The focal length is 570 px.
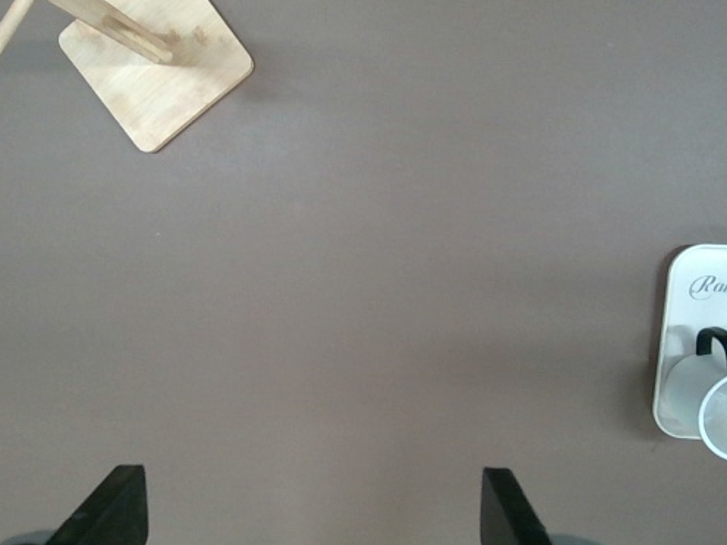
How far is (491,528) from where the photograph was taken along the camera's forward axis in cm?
13.7

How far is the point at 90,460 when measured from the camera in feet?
2.267

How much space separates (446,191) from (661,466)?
1.345 feet

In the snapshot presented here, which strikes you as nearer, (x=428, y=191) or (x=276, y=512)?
(x=428, y=191)

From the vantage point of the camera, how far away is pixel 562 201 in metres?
0.629

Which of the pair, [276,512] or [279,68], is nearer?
[279,68]

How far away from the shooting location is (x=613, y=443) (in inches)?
26.08

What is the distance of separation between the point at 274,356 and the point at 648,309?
16.86 inches

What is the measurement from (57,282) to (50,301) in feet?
0.084

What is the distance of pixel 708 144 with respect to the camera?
2.017ft

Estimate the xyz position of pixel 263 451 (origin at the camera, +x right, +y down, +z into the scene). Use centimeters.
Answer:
(-12.2, 21.8, 68.0)

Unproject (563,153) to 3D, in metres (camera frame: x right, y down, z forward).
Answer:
(0.216, -0.129, 0.622)

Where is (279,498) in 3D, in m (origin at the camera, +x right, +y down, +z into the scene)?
(-0.103, 0.278, 0.687)

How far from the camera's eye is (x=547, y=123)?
619 millimetres

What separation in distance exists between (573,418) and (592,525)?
138mm

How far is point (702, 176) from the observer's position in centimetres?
62.0

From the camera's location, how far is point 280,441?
26.67 inches

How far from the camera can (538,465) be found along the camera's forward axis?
2.194 ft

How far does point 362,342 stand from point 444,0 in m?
0.382

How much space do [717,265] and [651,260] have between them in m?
0.070

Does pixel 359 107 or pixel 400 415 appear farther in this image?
pixel 400 415
